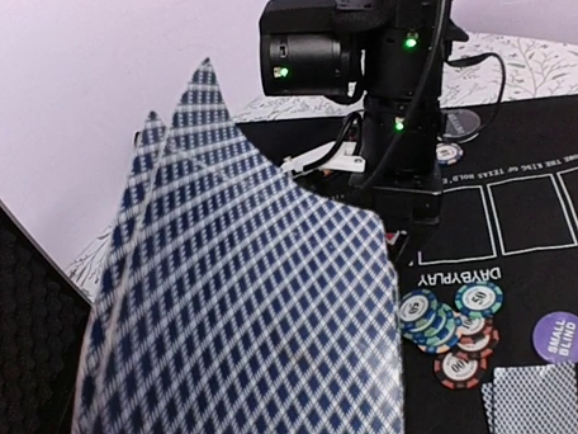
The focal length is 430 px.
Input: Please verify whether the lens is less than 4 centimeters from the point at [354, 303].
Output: no
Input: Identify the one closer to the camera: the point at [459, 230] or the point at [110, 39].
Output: the point at [459, 230]
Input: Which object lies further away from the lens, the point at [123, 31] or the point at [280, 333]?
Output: the point at [123, 31]
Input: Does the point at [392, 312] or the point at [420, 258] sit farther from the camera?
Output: the point at [420, 258]
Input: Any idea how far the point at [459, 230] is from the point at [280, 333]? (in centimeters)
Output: 35.2 centimeters
